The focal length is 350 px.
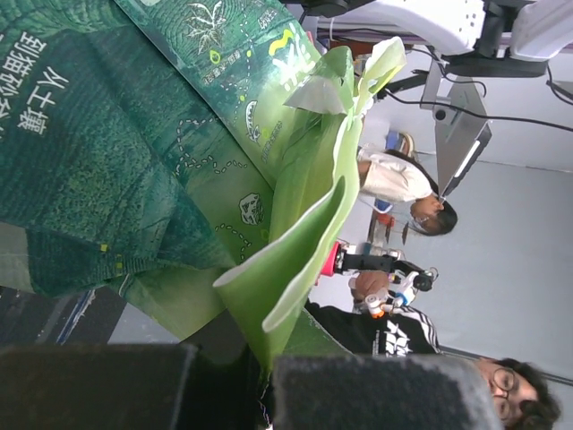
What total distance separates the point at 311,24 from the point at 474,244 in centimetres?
250.2

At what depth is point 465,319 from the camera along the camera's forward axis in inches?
98.01

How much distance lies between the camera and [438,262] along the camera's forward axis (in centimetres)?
263.8

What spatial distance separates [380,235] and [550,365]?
1423 mm

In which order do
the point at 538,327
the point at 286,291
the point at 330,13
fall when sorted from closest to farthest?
the point at 286,291 → the point at 330,13 → the point at 538,327

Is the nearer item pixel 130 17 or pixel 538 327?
pixel 130 17

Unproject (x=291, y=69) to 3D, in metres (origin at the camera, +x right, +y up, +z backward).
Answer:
(0.000, 0.083, -0.195)

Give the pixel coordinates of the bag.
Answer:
(180, 134)

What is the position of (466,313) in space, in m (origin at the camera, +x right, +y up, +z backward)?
(1.262, -0.687, -2.502)

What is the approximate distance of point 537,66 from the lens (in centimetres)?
48.7

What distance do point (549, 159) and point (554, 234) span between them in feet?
1.959

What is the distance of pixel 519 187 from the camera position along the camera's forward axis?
280.1 centimetres

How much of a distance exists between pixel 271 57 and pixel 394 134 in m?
3.041

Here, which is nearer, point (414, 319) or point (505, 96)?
point (414, 319)

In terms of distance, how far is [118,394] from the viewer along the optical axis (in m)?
0.031

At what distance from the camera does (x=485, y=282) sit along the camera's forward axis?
8.400 ft

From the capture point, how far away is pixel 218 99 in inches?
6.35

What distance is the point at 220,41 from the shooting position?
0.161 metres
